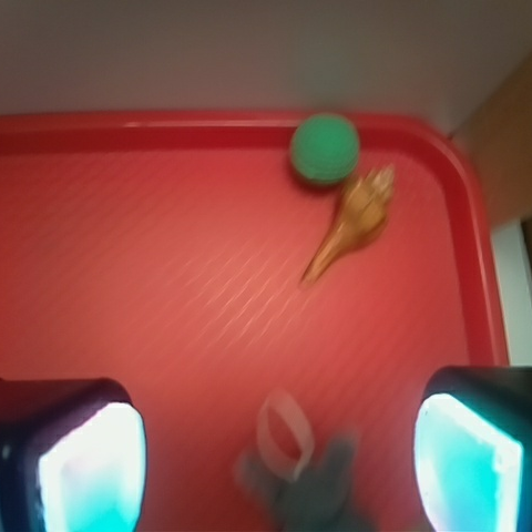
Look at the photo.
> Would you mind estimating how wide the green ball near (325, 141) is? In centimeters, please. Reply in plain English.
From the image, the width of the green ball near (325, 141) is estimated at 3.8 centimeters.
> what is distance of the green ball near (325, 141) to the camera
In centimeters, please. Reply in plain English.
From where the picture was taken, the green ball near (325, 141) is about 19.9 centimeters away.
